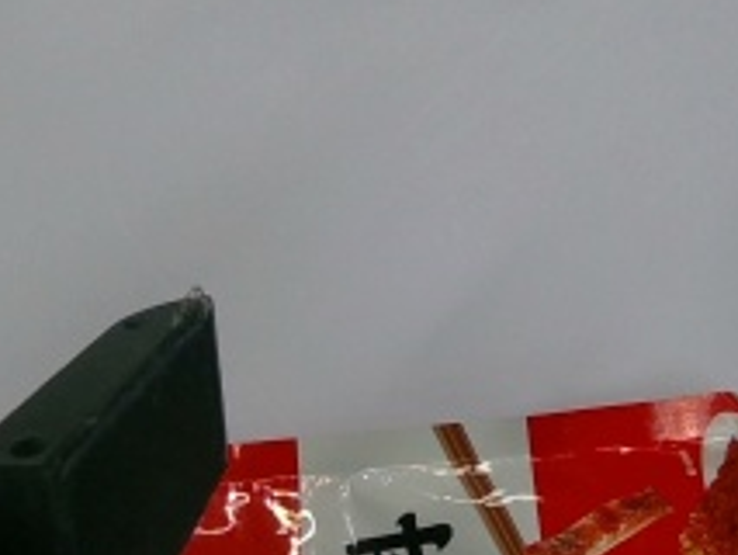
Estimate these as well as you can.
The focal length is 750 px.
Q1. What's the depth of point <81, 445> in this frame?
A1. 6.9 centimetres

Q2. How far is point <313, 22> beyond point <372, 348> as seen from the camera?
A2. 7.1 centimetres

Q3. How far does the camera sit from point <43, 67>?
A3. 28.7 centimetres

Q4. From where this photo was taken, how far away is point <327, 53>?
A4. 27.6 centimetres

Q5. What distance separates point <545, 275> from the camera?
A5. 21.9 centimetres

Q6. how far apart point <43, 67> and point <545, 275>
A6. 19.8 centimetres

